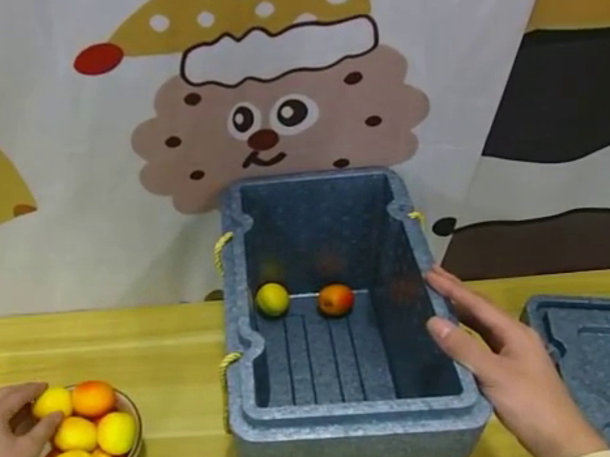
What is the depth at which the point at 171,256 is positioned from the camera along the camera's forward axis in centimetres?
68.5

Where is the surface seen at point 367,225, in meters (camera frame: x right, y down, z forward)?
(0.065, -0.002, 0.676)

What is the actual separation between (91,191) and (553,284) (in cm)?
55.3

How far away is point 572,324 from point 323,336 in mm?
268

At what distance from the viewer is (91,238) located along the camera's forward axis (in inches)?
25.00

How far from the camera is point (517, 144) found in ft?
2.047

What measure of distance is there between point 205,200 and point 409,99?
0.711 feet

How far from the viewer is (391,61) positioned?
0.541 metres

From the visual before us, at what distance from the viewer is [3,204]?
58.5cm

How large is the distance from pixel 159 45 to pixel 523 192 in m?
0.405

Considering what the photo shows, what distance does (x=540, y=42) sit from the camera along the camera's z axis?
54.6cm

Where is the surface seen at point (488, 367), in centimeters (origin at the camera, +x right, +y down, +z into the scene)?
(12.4, 10.6, 43.0)

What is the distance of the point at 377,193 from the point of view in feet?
2.089

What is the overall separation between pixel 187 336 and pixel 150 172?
0.253m

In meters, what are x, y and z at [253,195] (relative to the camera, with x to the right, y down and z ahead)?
(-0.052, -0.036, 0.621)

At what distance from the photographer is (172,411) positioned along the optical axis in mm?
637

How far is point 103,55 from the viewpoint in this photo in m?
0.477
